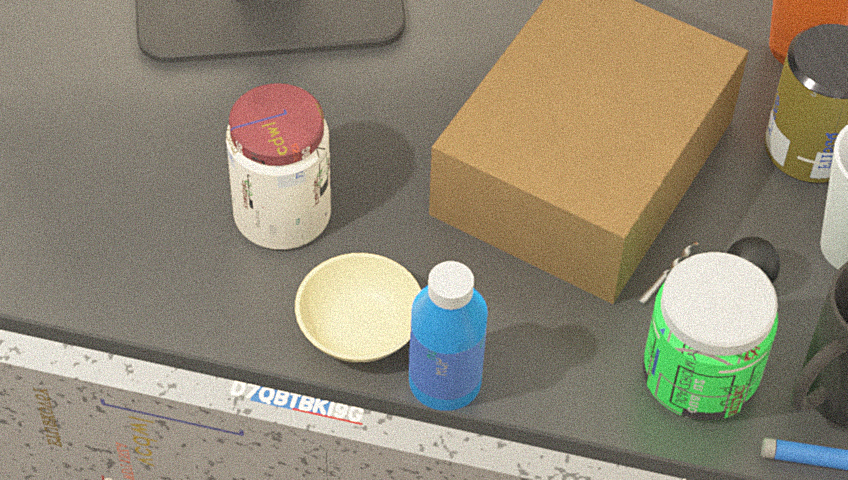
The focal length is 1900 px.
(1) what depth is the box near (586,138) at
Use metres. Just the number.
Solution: 1.40
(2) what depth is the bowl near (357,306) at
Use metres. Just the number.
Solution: 1.40
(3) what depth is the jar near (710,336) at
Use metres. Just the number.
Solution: 1.28
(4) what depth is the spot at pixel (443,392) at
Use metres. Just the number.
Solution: 1.33
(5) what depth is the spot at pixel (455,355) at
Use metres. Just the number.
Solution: 1.30
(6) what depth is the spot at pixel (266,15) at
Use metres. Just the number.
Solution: 1.56
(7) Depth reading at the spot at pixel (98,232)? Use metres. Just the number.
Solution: 1.44
